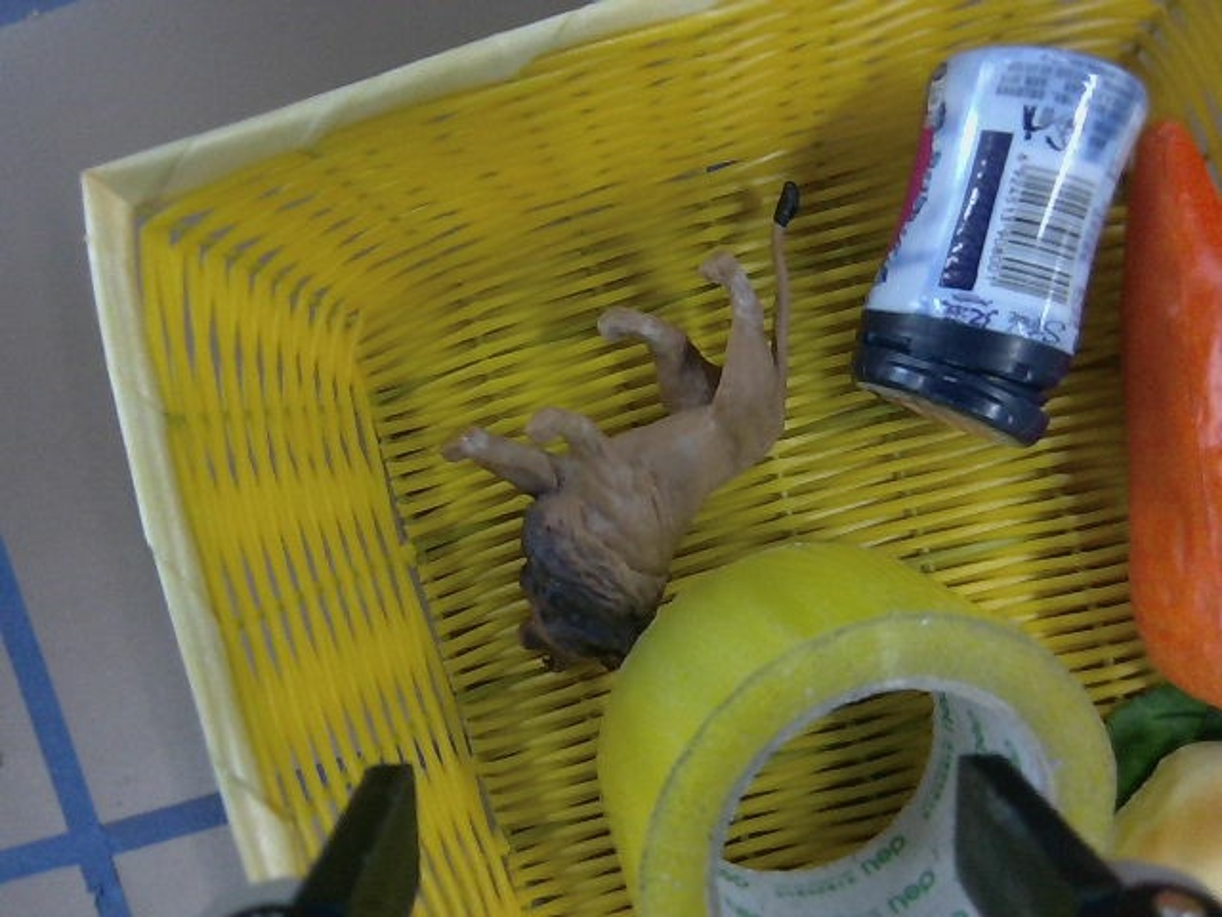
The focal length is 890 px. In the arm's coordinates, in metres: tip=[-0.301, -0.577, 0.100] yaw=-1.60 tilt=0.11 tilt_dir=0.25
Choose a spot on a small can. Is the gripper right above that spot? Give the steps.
Small can: pixel (1028, 134)
Going straight down, the gripper lands at: (676, 743)
Error right in the image ≈ 0.078 m
Error up in the image ≈ 0.126 m
Image right, in the arm's axes = (cos(yaw), sin(yaw)) = (cos(-1.60), sin(-1.60)) = (-0.029, -1.000)
Image up, in the arm's axes = (-sin(yaw), cos(yaw)) = (1.000, -0.029)
Move = error right * image right + error up * image up = 0.078 * (-0.029, -1.000) + 0.126 * (1.000, -0.029) = (0.124, -0.082) m
Target = tip + move = (-0.301, -0.577) + (0.124, -0.082) = (-0.177, -0.659) m
Distance to move = sqrt(0.124^2 + (-0.082)^2) = 0.149 m
Lined up (within 0.02 m)? 0.149 >= 0.02, so no
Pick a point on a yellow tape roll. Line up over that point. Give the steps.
Yellow tape roll: pixel (791, 635)
Going straight down, the gripper lands at: (676, 743)
Error right in the image ≈ 0.024 m
Error up in the image ≈ 0.021 m
Image right, in the arm's axes = (cos(yaw), sin(yaw)) = (cos(-1.60), sin(-1.60)) = (-0.029, -1.000)
Image up, in the arm's axes = (-sin(yaw), cos(yaw)) = (1.000, -0.029)
Move = error right * image right + error up * image up = 0.024 * (-0.029, -1.000) + 0.021 * (1.000, -0.029) = (0.020, -0.025) m
Target = tip + move = (-0.301, -0.577) + (0.020, -0.025) = (-0.281, -0.602) m
Distance to move = sqrt(0.020^2 + (-0.025)^2) = 0.032 m
Lined up before the move (within 0.02 m)? 0.032 >= 0.02, so no
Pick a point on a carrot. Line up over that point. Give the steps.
Carrot: pixel (1173, 237)
Going straight down, the gripper lands at: (676, 743)
Error right in the image ≈ 0.122 m
Error up in the image ≈ 0.109 m
Image right, in the arm's axes = (cos(yaw), sin(yaw)) = (cos(-1.60), sin(-1.60)) = (-0.029, -1.000)
Image up, in the arm's axes = (-sin(yaw), cos(yaw)) = (1.000, -0.029)
Move = error right * image right + error up * image up = 0.122 * (-0.029, -1.000) + 0.109 * (1.000, -0.029) = (0.105, -0.125) m
Target = tip + move = (-0.301, -0.577) + (0.105, -0.125) = (-0.196, -0.702) m
Distance to move = sqrt(0.105^2 + (-0.125)^2) = 0.163 m
Lined up before the move (within 0.02 m)? 0.163 >= 0.02, so no
